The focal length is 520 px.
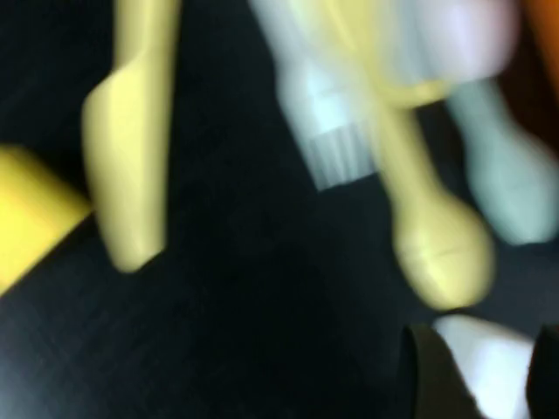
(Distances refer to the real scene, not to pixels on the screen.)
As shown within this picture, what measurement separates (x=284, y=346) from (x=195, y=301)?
0.04m

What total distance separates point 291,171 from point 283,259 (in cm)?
3.9

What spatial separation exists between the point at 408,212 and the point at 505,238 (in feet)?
0.17

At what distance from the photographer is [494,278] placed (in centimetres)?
25.0

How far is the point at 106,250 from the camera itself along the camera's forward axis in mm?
211

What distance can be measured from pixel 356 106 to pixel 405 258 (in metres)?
0.07

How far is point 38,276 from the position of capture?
0.21 m

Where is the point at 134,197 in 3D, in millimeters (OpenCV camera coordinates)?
(-54, -7, 209)

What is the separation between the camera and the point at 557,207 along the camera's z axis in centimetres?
24.6

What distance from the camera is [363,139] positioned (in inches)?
8.78

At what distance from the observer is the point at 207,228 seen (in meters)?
0.22

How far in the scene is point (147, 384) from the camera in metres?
0.23

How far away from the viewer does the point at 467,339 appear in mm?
240

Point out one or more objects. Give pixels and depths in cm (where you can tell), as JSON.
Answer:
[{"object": "yellow spoon", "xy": [432, 253], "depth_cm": 23.7}, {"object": "white cube", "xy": [489, 361]}]

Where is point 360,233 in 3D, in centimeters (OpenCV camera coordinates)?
(3.9, 0.8, 23.2)
